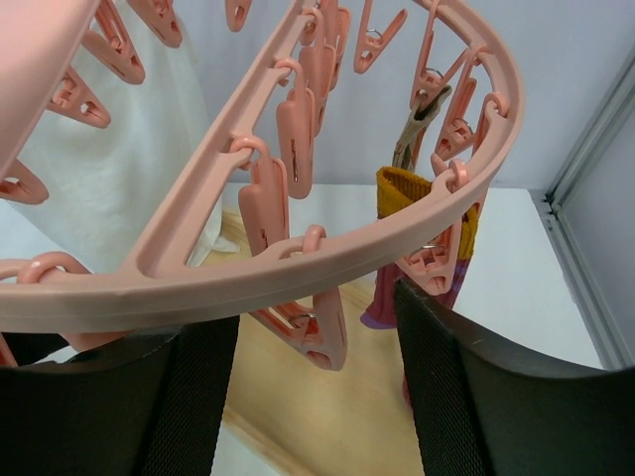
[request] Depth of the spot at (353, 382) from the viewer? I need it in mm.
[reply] 475 mm.
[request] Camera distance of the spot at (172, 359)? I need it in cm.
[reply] 8.2 cm.
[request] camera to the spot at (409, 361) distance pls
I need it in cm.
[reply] 12.5 cm.
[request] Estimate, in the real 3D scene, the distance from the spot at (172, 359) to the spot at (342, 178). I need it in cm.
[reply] 64.7 cm.
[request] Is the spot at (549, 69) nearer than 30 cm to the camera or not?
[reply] Nope.
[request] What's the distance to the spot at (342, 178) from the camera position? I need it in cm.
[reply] 71.2 cm.
